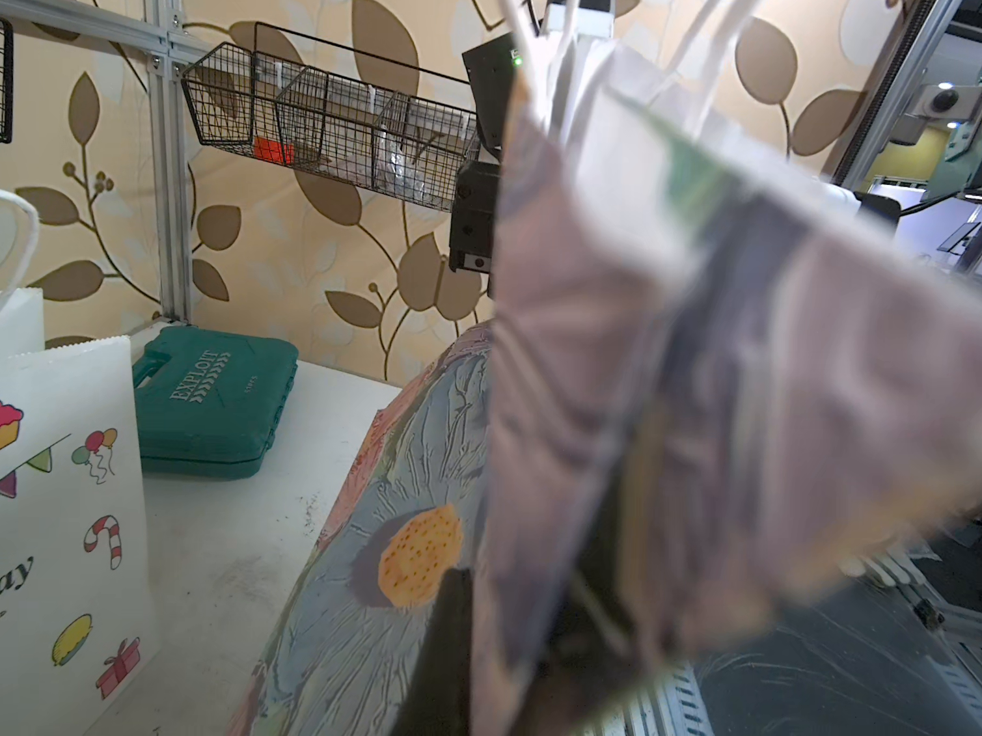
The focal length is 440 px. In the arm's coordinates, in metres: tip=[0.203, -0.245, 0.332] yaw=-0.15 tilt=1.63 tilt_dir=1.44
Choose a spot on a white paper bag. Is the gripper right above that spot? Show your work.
White paper bag: at (5, 612)
Spot straight below the gripper: below the image
Offset right in the image ≈ -0.213 m
Offset up in the image ≈ 0.087 m
Image right, in the arm's axes = (cos(yaw), sin(yaw)) = (cos(-0.15), sin(-0.15)) = (0.989, -0.149)
Image up, in the arm's axes = (-sin(yaw), cos(yaw)) = (0.149, 0.989)
Move = offset right × image right + offset up × image up = -0.213 × (0.989, -0.149) + 0.087 × (0.149, 0.989) = (-0.198, 0.118) m
New position = tip + move = (0.203, -0.245) + (-0.198, 0.118) = (0.005, -0.127) m
Length of the move = √((-0.198)² + 0.118²) = 0.230 m
Lined up (within 0.02 m)? 0.230 ≥ 0.02, so no
